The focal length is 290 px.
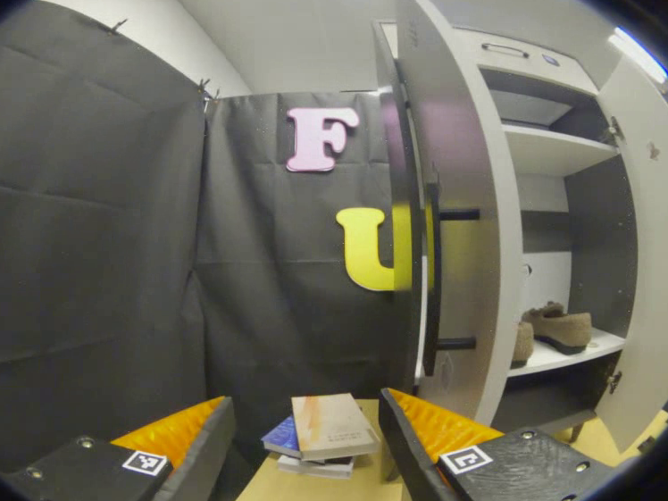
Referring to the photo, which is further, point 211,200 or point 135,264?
point 211,200

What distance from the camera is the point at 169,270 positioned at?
0.78m

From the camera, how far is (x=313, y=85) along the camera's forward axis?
7.741ft

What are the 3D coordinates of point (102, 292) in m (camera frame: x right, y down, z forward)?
(-0.575, 0.119, 0.534)

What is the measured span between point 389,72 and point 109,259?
78.8 centimetres

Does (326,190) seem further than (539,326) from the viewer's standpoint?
Yes

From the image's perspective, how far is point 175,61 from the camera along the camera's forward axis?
112.7 centimetres

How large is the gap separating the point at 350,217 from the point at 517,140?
0.61 m

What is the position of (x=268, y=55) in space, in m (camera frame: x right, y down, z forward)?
(-0.499, -1.921, 1.875)

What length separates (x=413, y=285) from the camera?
1.227ft

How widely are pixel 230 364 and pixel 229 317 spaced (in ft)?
0.64

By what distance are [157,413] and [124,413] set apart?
128 mm

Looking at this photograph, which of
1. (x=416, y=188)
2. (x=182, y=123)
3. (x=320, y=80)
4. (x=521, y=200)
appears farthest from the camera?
(x=320, y=80)

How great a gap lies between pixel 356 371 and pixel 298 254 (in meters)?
0.50

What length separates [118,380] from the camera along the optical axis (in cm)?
51.9

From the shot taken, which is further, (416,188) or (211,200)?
(211,200)

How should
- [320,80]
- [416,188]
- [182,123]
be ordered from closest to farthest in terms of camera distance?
[416,188]
[182,123]
[320,80]

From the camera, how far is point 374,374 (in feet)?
2.99

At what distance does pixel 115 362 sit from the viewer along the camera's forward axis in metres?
0.53

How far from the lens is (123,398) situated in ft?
1.69

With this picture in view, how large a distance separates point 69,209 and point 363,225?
86.8 cm

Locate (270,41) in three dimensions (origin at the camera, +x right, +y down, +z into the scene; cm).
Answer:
(-44.5, -193.8, 168.0)

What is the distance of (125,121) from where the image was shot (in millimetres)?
591
